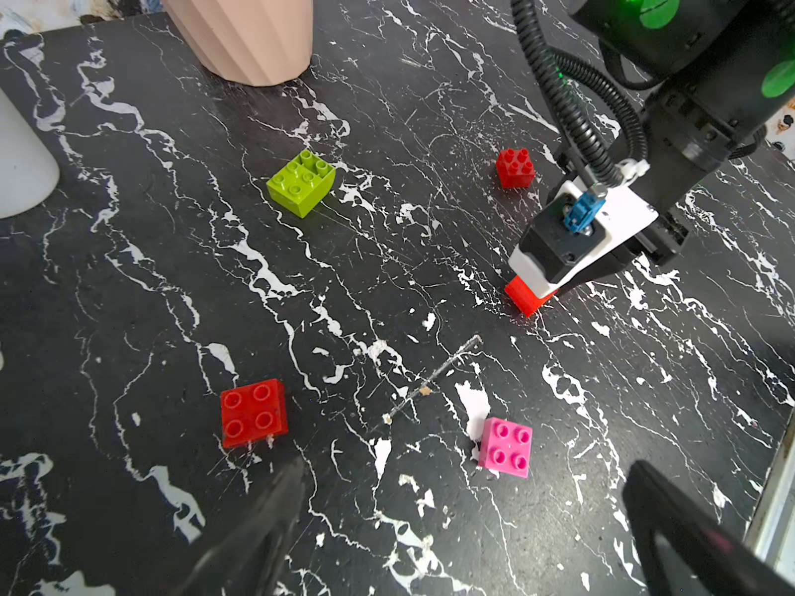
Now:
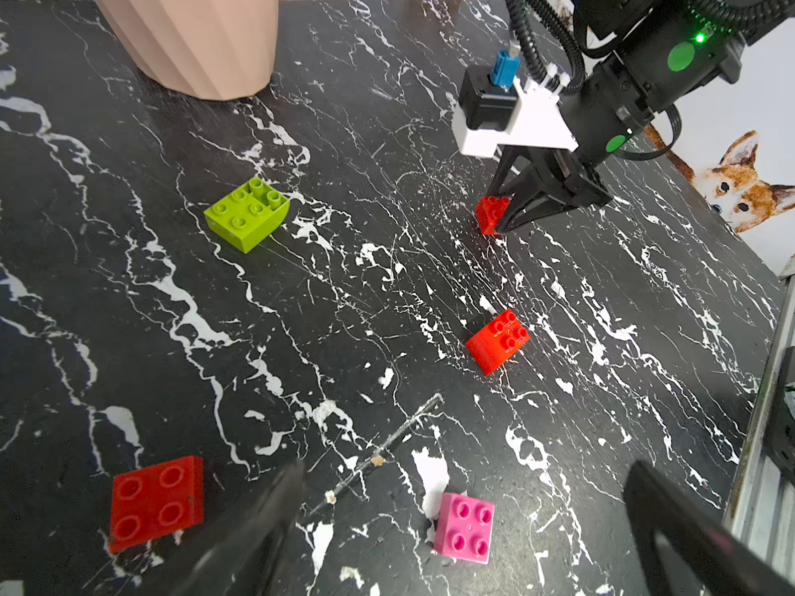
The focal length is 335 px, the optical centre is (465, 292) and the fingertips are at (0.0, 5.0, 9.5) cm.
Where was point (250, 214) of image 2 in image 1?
[304, 182]
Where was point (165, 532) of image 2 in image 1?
[261, 434]
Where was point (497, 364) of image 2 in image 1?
[533, 309]
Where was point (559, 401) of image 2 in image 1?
[596, 343]
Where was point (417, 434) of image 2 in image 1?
[459, 370]
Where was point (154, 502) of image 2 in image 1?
[251, 411]
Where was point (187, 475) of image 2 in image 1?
[273, 393]
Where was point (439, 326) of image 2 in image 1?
[475, 275]
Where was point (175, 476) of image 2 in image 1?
[264, 393]
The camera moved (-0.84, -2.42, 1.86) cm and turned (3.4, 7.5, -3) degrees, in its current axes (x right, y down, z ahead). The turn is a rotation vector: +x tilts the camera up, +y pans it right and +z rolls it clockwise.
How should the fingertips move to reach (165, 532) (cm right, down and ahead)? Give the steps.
Same point in image 1: (261, 434)
Lens distortion: small
Corrected for the turn = (261, 434) rotated by (-3.4, -7.5, 3) degrees = (179, 460)
Parallax in y = 460 - 532 = -72 px
Pixels from centre = 460 - 292 = 168 px
Depth = (focal length * move down - pixels from centre * move ahead) / parallax = (335 * (-2.42) - 168 * 1.86) / (-72) = (-810.7 - 312.48) / (-72) = -1123.18 / (-72) = 15.6 cm
Right of the camera: about -14.0 cm
Down from the camera: about 10.6 cm
From the fingertips = (right, down, depth) - fingertips = (-14.0, 10.6, 15.6) - (0.0, 5.0, 9.5) = (-14.0, 5.6, 6.1) cm
Between the fingers? no
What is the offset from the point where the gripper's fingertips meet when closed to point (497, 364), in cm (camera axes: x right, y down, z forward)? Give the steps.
Same point in image 1: (533, 309)
Lens distortion: small, but non-square pixels can throw off triangulation
Depth: about 27.6 cm
Right of the camera: about 2.6 cm
Down from the camera: about 5.6 cm
From the fingertips = (right, down, depth) - fingertips = (2.6, 5.6, 27.6) - (0.0, 5.0, 9.5) = (2.6, 0.6, 18.1) cm
Between the fingers? no
